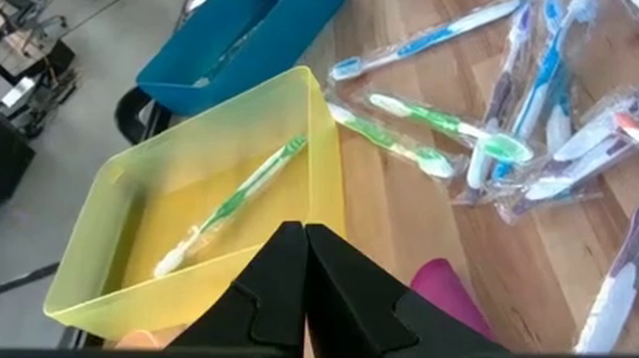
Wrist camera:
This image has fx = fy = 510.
How far into the scene is the yellow bin seen at x=112, y=248, counting from the camera? Use mm. 494 millimetres
Depth to point x=611, y=274, please. Use mm. 277 millimetres
What depth would a depth sensor at the camera report for point x=167, y=285? Use mm. 365 millimetres
Next, the distance between the yellow bin seen at x=112, y=248 and point x=237, y=64. Use mm. 235 millimetres
Camera distance of point x=237, y=64? Use mm. 544 millimetres
Estimate how far from the lens point x=524, y=276 is. Use mm. 305 millimetres
Tell me the distance from the camera to point x=480, y=148. Use mm. 361 millimetres
Quick one: depth of point x=633, y=59? Use mm. 368 millimetres
